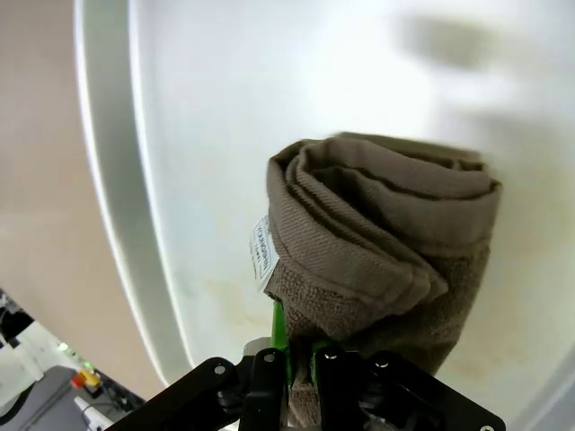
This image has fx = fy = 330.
**Question:** Which is the closer of the two, the towel at pixel <377, 242> or the tray floor at pixel <197, 135>? Reply in plain English.
**Answer:** Of the towel at pixel <377, 242> and the tray floor at pixel <197, 135>, the camera is closer to the towel.

**Question:** distance camera the spot at pixel <36, 401>
Reply in plain English.
**Answer:** The spot at pixel <36, 401> has a depth from the camera of 241.5 cm.

**Question:** Quick one: depth of the spot at pixel <475, 208>? Reply in plain English.
**Answer:** The spot at pixel <475, 208> sits 10.4 cm from the camera.

**Question:** Which is farther out, the spot at pixel <471, 312> or the spot at pixel <300, 180>? Reply in plain English.
**Answer:** Looking at the spot at pixel <471, 312> and the spot at pixel <300, 180>, the one further back is the spot at pixel <471, 312>.

**Question:** Compute the depth of the spot at pixel <128, 180> in camera coordinates. Reply in plain English.
**Answer:** From the viewpoint of this photo, the spot at pixel <128, 180> is 16.2 cm away.

